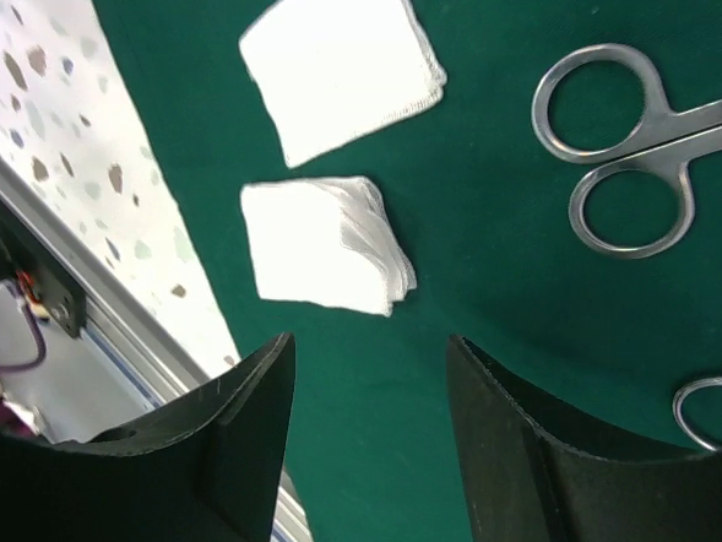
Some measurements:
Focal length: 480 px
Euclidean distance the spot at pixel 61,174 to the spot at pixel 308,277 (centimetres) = 22.2
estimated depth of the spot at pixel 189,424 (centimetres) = 7.9
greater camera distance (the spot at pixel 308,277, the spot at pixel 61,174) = spot at pixel 61,174
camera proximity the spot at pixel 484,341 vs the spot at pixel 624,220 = spot at pixel 624,220
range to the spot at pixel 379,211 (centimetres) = 16.5
